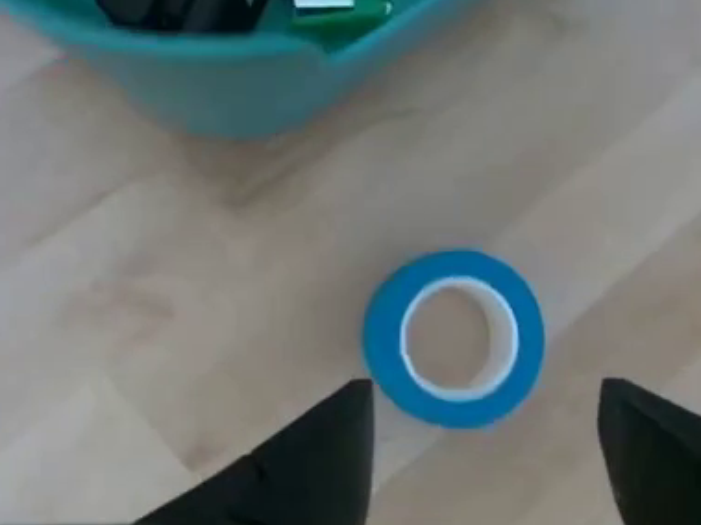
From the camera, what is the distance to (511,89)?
23.8 centimetres

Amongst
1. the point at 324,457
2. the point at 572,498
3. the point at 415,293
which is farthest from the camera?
the point at 572,498

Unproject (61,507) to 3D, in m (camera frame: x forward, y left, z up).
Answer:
(0.208, 0.095, -0.082)

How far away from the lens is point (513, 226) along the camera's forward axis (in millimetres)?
233

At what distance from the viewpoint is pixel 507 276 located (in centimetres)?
20.5

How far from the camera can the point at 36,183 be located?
0.711ft

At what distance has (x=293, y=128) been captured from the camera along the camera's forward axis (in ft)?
0.743

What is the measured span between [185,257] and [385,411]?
9.0cm

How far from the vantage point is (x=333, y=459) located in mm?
77

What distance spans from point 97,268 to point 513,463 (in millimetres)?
167

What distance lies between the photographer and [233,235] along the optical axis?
222 millimetres

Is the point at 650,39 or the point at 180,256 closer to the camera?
the point at 180,256

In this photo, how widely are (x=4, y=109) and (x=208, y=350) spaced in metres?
0.104

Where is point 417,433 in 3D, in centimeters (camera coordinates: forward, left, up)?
(22.2, -2.6, -6.5)

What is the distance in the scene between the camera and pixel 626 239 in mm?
238

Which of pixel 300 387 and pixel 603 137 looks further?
pixel 603 137

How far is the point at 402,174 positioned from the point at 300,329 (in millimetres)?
70

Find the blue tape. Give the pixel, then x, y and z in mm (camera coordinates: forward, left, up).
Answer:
[454, 341], at (226, -40, -30)
